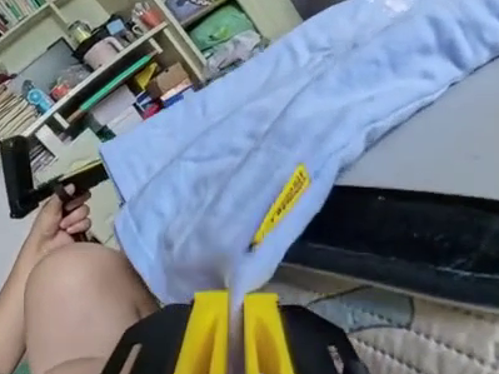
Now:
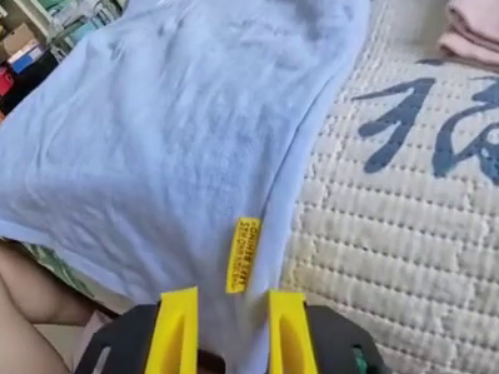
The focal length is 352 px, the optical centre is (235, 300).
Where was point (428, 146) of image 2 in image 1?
out of view
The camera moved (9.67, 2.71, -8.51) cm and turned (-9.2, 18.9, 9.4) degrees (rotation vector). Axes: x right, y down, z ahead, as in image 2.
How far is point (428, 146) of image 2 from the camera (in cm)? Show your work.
Match in image 1: out of view, so can't triangulate
Depth ≈ 14.7 cm
